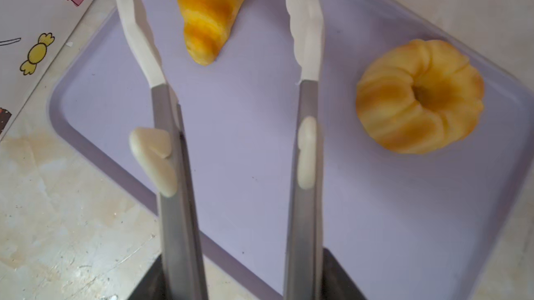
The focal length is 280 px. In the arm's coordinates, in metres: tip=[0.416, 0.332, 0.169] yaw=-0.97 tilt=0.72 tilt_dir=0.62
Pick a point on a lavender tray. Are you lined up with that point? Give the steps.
Lavender tray: pixel (415, 213)
Going straight down, the gripper lands at: (245, 224)
Offset right in the picture ~ 0.147 m
Offset up in the picture ~ 0.011 m
Picture right, in the arm's axes = (cos(yaw), sin(yaw)) = (cos(-0.97), sin(-0.97)) = (0.565, -0.825)
Picture up, in the arm's axes = (-sin(yaw), cos(yaw)) = (0.825, 0.565)
Move = offset right * picture right + offset up * picture up = 0.147 * (0.565, -0.825) + 0.011 * (0.825, 0.565) = (0.092, -0.115) m
Goal = tip + move = (0.416, 0.332) + (0.092, -0.115) = (0.508, 0.217) m
Distance to move = sqrt(0.092**2 + (-0.115)**2) = 0.147 m
Lined up (within 0.02 m)? 0.147 >= 0.02, so no
